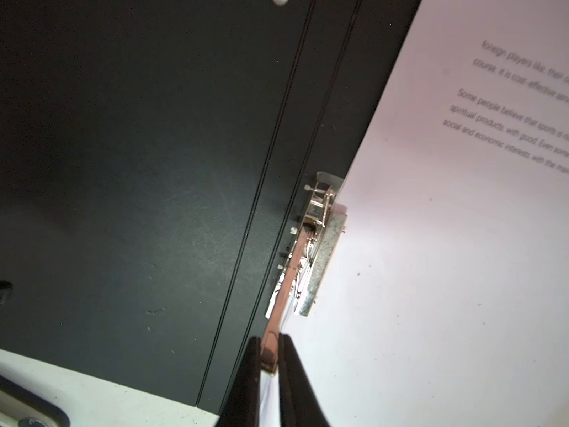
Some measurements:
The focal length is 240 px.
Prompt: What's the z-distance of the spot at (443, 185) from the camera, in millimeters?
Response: Around 137 millimeters.

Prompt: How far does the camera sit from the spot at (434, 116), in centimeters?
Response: It's 12.5 centimeters away.

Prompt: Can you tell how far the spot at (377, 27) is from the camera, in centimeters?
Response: 11.2 centimeters or so.

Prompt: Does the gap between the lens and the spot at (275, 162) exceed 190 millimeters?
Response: no

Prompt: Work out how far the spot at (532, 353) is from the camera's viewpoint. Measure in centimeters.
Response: Estimated at 17.5 centimeters.

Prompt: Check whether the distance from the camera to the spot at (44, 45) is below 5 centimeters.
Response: no

